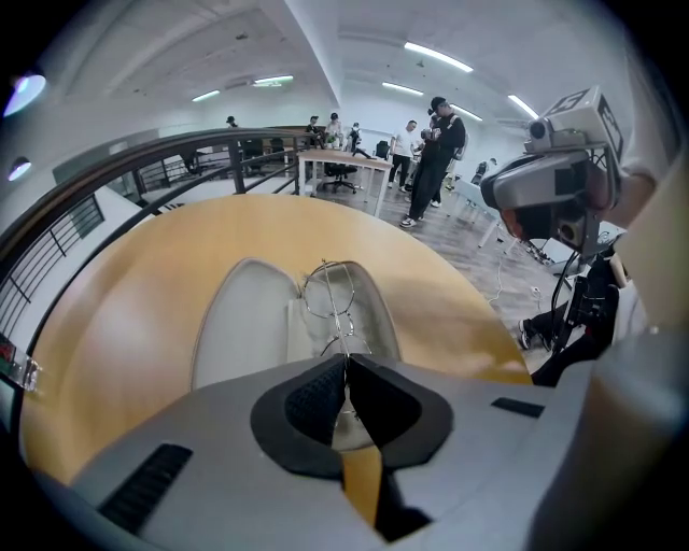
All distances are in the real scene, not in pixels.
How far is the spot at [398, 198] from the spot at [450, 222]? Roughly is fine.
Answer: Approximately 109 cm.
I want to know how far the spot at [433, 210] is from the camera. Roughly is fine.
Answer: Approximately 284 cm.
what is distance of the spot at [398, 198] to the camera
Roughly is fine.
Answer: Approximately 298 cm.
